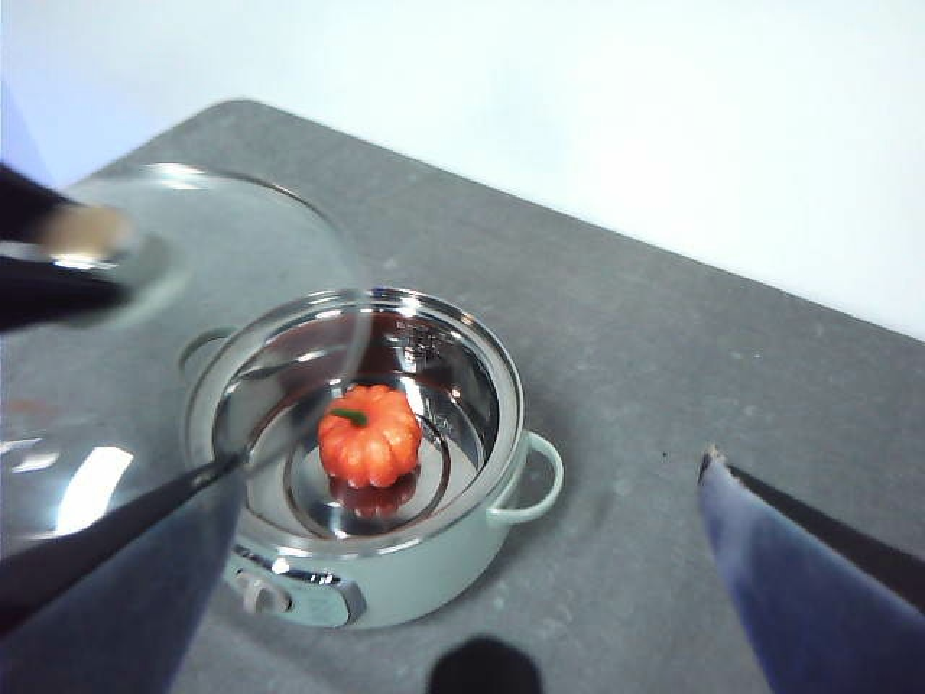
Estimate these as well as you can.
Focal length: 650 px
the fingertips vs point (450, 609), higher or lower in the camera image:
higher
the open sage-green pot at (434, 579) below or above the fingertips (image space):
below
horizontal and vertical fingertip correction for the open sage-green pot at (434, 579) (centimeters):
3 left, 23 down
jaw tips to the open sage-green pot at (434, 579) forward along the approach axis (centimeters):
24
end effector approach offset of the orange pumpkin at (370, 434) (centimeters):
31
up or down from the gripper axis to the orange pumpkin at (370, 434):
down
